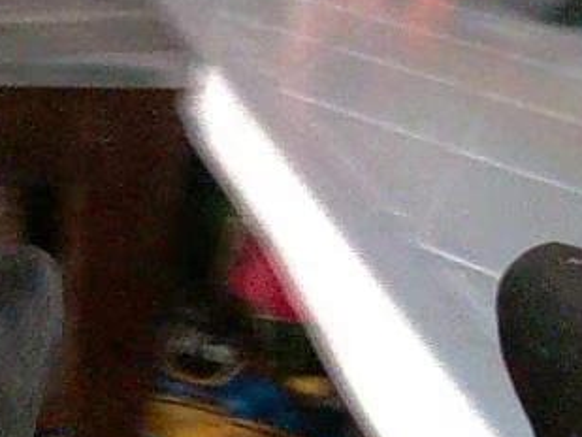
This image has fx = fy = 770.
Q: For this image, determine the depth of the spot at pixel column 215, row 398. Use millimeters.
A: 866mm
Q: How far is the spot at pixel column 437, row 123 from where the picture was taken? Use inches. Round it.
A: 16in
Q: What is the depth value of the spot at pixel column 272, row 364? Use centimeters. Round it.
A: 91cm
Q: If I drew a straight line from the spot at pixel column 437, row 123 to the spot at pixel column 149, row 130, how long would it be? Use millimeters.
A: 160mm
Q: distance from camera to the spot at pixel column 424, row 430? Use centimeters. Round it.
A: 23cm
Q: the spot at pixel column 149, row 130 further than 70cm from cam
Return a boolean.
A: false
